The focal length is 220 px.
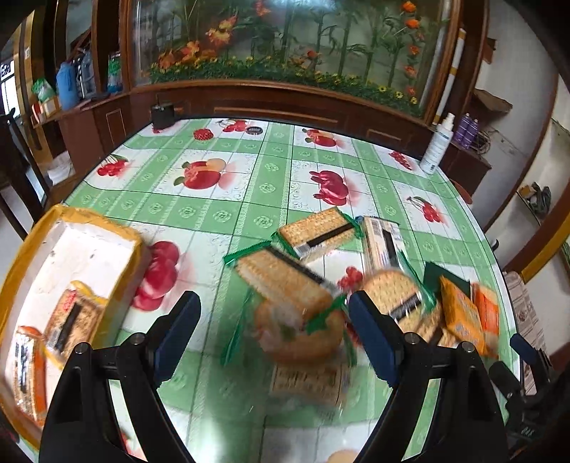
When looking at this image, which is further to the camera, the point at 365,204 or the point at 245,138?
the point at 245,138

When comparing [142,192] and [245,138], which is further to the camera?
[245,138]

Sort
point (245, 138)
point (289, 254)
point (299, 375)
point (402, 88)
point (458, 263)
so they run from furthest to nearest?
point (402, 88)
point (245, 138)
point (458, 263)
point (289, 254)
point (299, 375)

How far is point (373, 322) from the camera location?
83 mm

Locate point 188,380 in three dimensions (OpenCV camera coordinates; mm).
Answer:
(-73, 126, 147)

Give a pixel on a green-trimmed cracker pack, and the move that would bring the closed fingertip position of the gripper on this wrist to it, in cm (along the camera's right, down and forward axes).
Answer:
(285,281), offset (1.0, 0.5, 5.0)

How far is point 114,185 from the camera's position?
296 mm

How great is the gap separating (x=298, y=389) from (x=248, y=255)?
130 mm

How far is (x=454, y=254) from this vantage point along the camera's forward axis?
0.278 metres

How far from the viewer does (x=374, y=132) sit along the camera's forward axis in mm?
1081

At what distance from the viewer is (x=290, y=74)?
937 millimetres

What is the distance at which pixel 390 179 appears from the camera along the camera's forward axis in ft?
1.283

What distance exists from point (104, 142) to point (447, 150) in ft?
7.035

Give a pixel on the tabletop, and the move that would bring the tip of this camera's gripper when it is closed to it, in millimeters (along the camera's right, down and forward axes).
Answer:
(221, 171), offset (-84, -135, 208)

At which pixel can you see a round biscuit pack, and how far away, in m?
(303, 338), 0.148 m

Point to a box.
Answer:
(29, 370)

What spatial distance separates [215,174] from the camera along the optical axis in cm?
33.2

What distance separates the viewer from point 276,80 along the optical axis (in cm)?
95.7

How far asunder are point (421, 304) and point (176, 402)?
0.251 metres

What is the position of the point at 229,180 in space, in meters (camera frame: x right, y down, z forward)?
(-0.067, -0.081, 0.324)

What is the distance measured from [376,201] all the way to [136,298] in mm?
365
